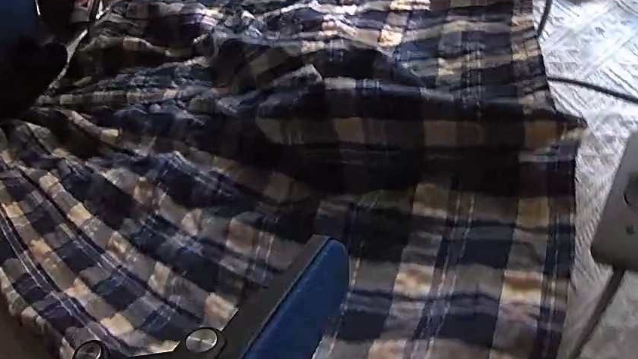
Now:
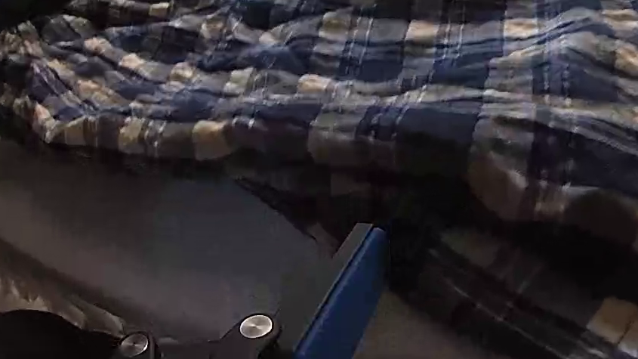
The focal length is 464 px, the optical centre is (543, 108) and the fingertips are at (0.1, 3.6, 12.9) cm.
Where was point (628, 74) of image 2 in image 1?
out of view
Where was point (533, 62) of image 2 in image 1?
out of view
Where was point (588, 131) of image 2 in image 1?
out of view
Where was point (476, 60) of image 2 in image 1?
[357, 328]
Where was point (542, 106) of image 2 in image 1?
out of view
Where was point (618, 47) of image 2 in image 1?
out of view
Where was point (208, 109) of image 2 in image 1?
[136, 301]
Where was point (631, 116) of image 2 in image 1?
out of view
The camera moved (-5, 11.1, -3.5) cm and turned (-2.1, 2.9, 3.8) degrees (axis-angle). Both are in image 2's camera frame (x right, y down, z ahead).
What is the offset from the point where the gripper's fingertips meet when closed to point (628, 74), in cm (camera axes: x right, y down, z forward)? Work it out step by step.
In image 1: out of view, so can't triangulate
Depth ≈ 17.6 cm
Right of the camera = (x - centre x) · depth / focal length = (628 - 543) · 17.6 / 464 = 3.2 cm
Down from the camera = (y - centre y) · depth / focal length = (74 - 108) · 17.6 / 464 = -1.3 cm
Offset = (right, down, depth) - fingertips = (3.2, -1.3, 17.6) - (0.1, 3.6, 12.9) = (3.1, -4.9, 4.7) cm
If I closed now, would that point be between the fingertips? no
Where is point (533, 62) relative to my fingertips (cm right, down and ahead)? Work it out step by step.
In image 1: out of view, so can't triangulate
Depth ≈ 17.5 cm
Right of the camera = (x - centre x) · depth / focal length = (533 - 543) · 17.5 / 464 = -0.4 cm
Down from the camera = (y - centre y) · depth / focal length = (62 - 108) · 17.5 / 464 = -1.7 cm
Offset = (right, down, depth) - fingertips = (-0.4, -1.7, 17.5) - (0.1, 3.6, 12.9) = (-0.5, -5.3, 4.6) cm
If I closed now, would that point be between the fingertips? no
